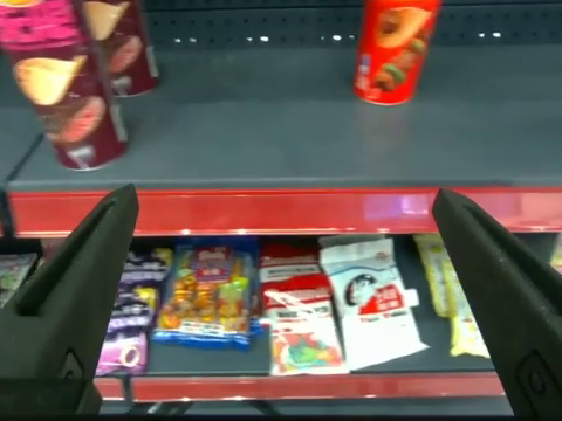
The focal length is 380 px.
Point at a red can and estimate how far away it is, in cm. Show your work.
Pixel: (398, 19)
Edge pixels: (360, 45), (425, 54)
Size in the image = sqrt((425 - 360)**2 + (54 - 45)**2) = 66 px
True size ~ 6.5 cm
Distance = focal length * true size / size in the image = 380 * 6.5 / 66 = 37.4 cm
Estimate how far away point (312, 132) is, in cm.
37.9
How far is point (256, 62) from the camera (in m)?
0.50
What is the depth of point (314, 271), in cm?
71.1
